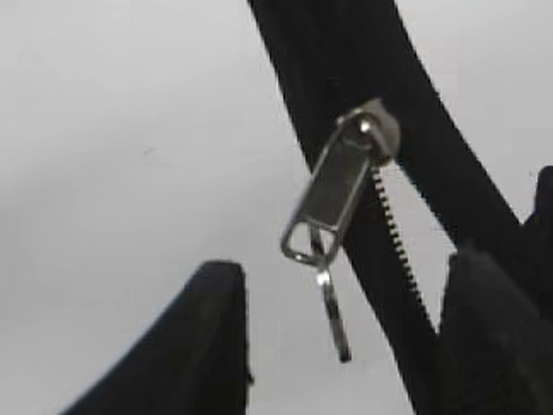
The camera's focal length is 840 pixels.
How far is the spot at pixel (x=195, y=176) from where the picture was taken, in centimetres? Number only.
44.5
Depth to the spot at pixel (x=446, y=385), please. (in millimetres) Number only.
113
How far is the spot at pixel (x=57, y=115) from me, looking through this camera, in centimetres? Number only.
48.3
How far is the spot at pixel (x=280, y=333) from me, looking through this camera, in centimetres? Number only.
39.2
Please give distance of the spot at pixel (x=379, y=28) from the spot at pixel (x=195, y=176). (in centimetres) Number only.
32.1
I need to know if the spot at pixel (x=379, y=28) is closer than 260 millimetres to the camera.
Yes.
